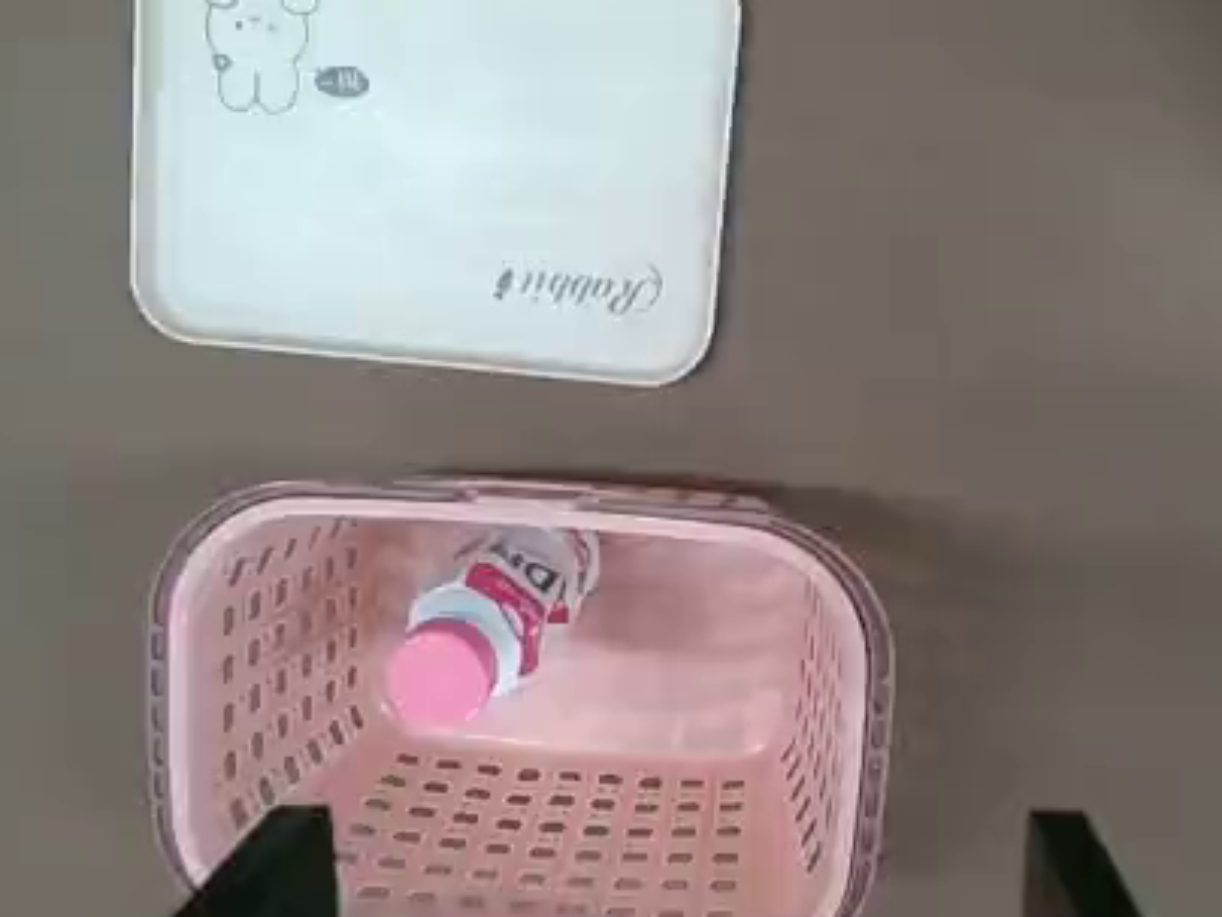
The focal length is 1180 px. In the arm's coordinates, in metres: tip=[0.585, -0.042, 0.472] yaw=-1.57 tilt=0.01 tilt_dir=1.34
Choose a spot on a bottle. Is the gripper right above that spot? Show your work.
Bottle: pixel (518, 582)
Spot straight below the gripper: (761, 432)
Error right in the image ≈ -0.101 m
Error up in the image ≈ -0.050 m
Image right, in the arm's axes = (cos(yaw), sin(yaw)) = (cos(-1.57), sin(-1.57)) = (0.001, -1.000)
Image up, in the arm's axes = (-sin(yaw), cos(yaw)) = (1.000, 0.001)
Move = error right × image right + error up × image up = -0.101 × (0.001, -1.000) + (-0.050) × (1.000, 0.001) = (-0.050, 0.101) m
Goal = tip + move = (0.585, -0.042) + (-0.050, 0.101) = (0.535, 0.059) m
Distance to move = √((-0.050)² + 0.101²) = 0.113 m
Lined up (within 0.02 m)? 0.113 ≥ 0.02, so no
